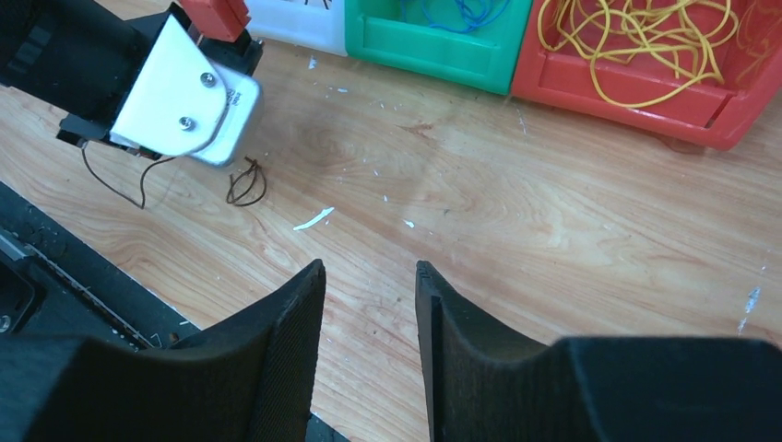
How far forward, along the gripper's axis, is the red plastic bin near (707, 117) from the tips of the jaws in centimeters? 9.0 cm
would 14 cm of forward travel leave the gripper short of the white plastic bin near (305, 25) yes
Sideways, where's the red plastic bin near (707, 117) compared to the fingertips in centimeters? right by 17.1 cm
Q: how far are the fingertips from the green bin near (392, 39) in centimeters? 18.1 cm
Whether the white plastic bin near (305, 25) is to the gripper's right. no
